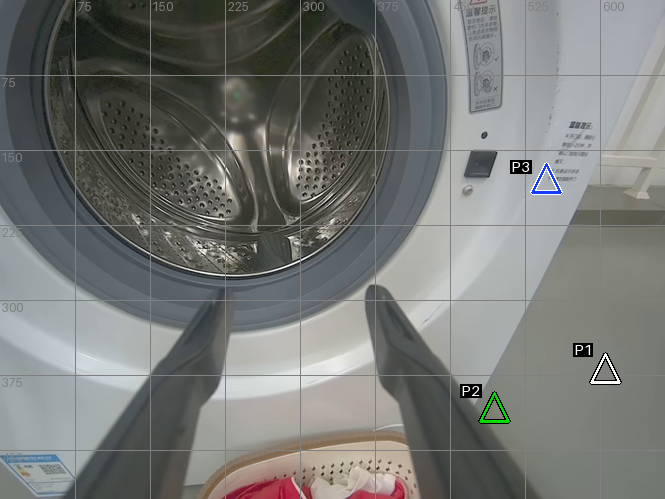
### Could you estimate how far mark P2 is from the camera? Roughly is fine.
65 centimetres

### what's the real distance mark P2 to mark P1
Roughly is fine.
31 centimetres

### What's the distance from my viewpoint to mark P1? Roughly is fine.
77 centimetres

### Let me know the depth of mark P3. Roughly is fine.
29 centimetres

